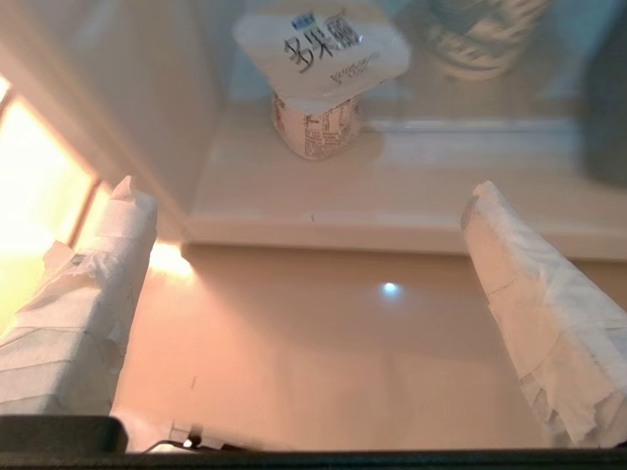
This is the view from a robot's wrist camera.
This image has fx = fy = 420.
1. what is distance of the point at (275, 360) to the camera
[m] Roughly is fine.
0.26m.
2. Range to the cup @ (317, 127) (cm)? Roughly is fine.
22cm.
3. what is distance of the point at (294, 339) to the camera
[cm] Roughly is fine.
26cm.
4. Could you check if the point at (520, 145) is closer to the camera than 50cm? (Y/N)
Y.
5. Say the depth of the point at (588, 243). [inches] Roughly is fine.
9in.
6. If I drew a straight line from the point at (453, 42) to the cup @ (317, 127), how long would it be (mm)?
90mm.
